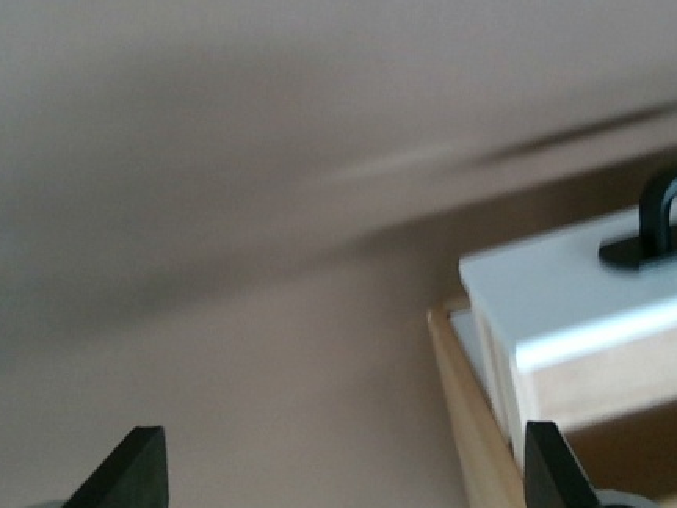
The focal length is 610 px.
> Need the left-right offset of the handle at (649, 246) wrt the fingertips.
Maybe 0.119 metres to the right.
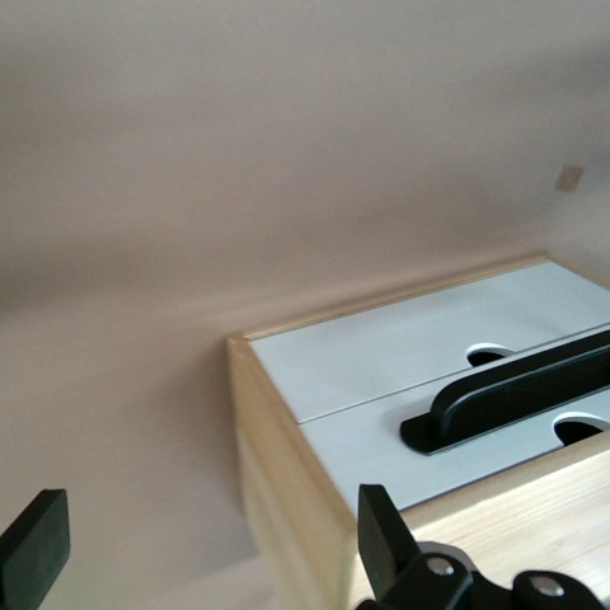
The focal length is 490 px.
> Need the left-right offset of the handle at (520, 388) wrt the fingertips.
Maybe 0.185 metres to the right.
